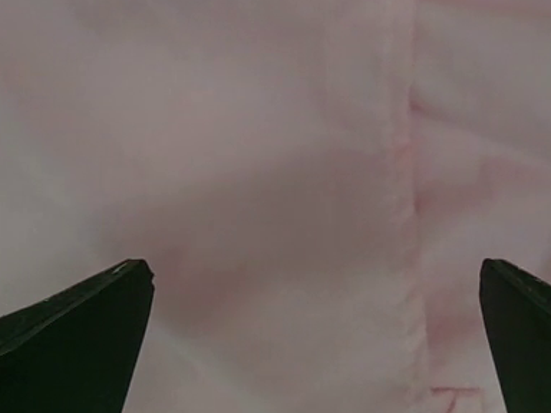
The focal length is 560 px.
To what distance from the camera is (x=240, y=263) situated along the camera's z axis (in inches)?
8.54

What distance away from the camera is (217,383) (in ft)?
0.754

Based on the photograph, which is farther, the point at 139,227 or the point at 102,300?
the point at 139,227

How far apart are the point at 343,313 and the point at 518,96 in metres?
0.103

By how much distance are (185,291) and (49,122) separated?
80 mm

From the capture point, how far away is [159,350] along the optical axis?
0.754 ft

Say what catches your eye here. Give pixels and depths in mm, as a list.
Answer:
- pillowcase (411,175): 202 mm

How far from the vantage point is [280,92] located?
20.3 centimetres

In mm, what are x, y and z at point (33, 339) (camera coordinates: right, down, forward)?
(-41, 23, 99)

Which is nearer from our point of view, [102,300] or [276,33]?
[102,300]

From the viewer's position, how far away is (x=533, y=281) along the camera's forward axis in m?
0.117

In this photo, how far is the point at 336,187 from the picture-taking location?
206 mm

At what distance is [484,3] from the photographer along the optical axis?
187mm

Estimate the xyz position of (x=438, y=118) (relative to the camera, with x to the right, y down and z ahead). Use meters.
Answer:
(0.059, -0.032, 0.197)

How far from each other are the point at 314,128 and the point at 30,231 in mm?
115

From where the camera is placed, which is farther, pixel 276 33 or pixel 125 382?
pixel 276 33

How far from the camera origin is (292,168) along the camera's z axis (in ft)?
0.681

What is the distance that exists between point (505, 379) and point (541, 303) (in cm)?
2.9
